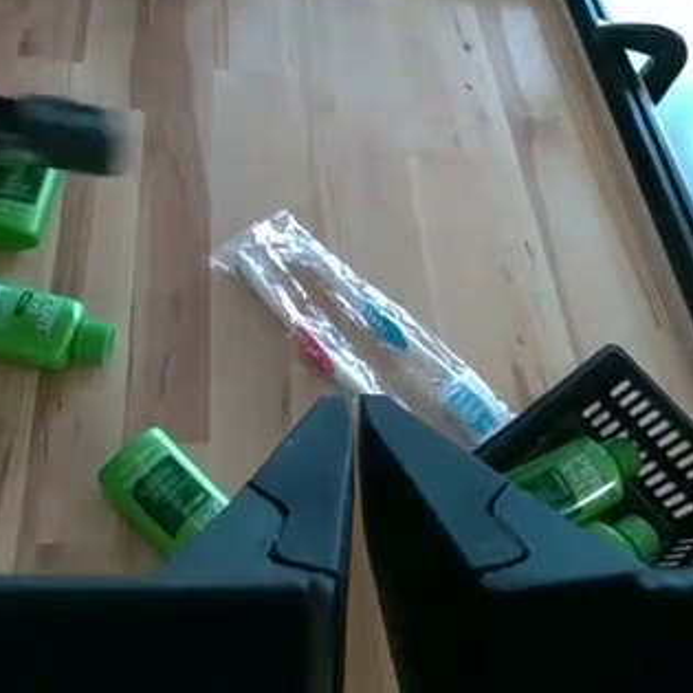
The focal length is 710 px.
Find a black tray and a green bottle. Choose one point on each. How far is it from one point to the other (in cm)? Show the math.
Black tray: pixel (632, 441), depth ≈ 38.5 cm
Green bottle: pixel (12, 315), depth ≈ 35.1 cm
Difference across the image ≈ 33.0 cm
Depth difference = 38.5 - 35.1 = 3.4 cm
Straight-line distance = sqrt(difference across the image^2 + depth difference^2) = sqrt(33.0^2 + 3.4^2) = 33.2 cm
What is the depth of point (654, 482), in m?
0.38
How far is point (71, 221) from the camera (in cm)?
41.6
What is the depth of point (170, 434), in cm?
36.1
